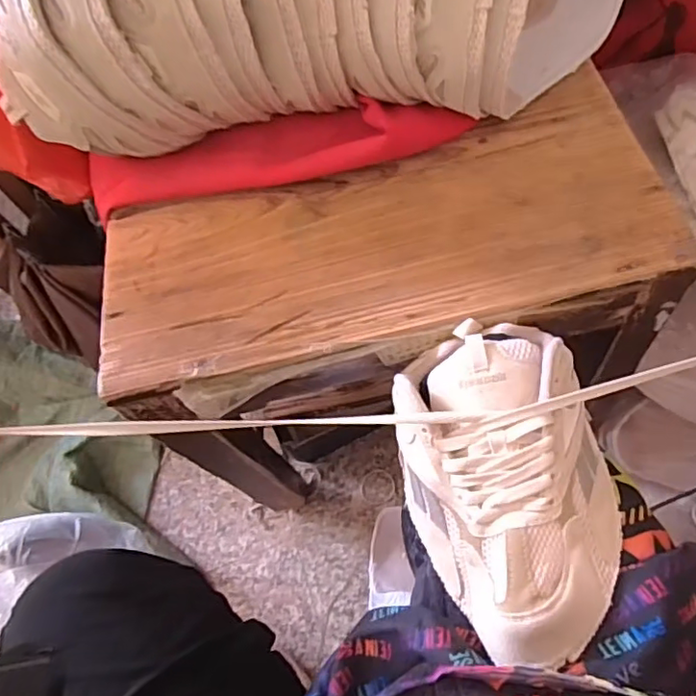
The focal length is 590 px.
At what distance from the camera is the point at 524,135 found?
0.46 metres

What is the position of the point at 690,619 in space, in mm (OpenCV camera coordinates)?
(210, 167, 332)

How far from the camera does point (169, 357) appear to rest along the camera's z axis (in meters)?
0.43

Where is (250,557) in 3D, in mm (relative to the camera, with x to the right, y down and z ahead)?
(-130, 286, 817)

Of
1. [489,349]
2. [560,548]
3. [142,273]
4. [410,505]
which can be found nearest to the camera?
[560,548]

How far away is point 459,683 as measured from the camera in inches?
10.21

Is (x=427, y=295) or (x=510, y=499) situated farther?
(x=427, y=295)

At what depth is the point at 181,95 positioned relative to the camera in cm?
43.1

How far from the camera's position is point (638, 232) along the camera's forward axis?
40.6cm

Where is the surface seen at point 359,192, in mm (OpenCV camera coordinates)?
(11, -119, 468)

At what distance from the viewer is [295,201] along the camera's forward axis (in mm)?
473

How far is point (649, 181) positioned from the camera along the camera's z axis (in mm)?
422

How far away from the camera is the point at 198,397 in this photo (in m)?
0.43

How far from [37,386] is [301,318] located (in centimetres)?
70.5

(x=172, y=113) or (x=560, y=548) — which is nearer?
(x=560, y=548)

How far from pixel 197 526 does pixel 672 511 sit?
63.8 cm

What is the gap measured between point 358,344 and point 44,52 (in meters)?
0.27

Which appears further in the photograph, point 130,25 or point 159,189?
point 159,189

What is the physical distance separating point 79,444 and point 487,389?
0.69m

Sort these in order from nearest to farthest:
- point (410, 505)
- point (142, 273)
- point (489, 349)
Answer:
1. point (489, 349)
2. point (410, 505)
3. point (142, 273)

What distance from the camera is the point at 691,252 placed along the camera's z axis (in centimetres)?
39.6

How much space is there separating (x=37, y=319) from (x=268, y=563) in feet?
1.52

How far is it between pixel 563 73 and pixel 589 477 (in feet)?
1.08
